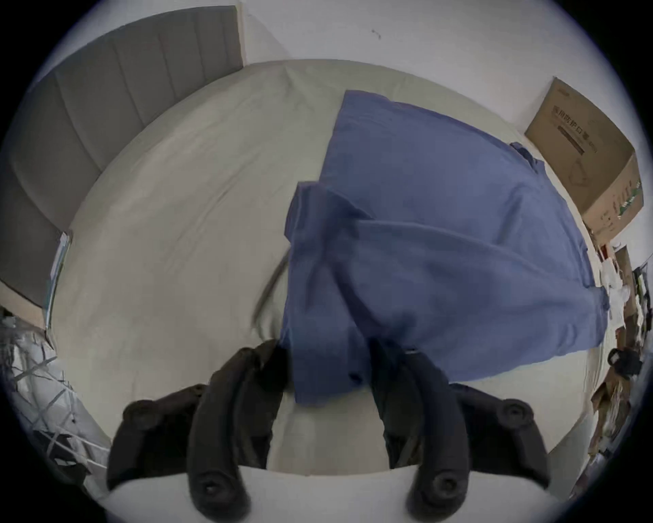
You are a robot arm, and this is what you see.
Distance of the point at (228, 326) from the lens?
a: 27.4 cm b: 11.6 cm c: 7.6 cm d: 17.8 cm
b
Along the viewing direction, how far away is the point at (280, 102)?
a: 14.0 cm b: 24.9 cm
b
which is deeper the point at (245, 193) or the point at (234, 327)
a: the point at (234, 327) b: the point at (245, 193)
b
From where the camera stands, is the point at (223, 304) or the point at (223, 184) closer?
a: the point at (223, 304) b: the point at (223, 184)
a
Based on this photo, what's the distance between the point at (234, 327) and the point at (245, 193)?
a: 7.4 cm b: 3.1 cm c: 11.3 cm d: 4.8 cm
c
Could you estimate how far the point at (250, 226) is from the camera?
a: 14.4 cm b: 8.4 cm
a
